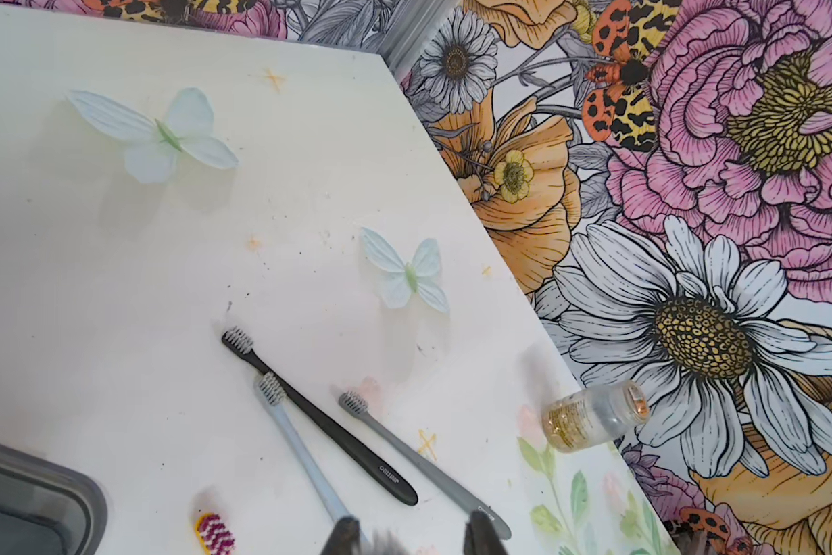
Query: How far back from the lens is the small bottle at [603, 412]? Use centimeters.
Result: Somewhere near 43.9 centimeters.
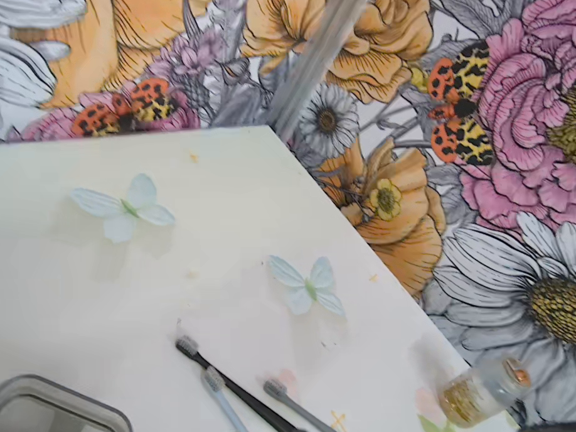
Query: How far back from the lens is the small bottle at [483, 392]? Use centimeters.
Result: Somewhere near 48.2 centimeters.
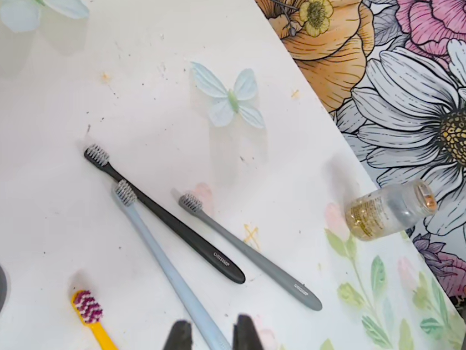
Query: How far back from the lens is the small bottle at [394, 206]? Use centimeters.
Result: Somewhere near 43.5 centimeters.
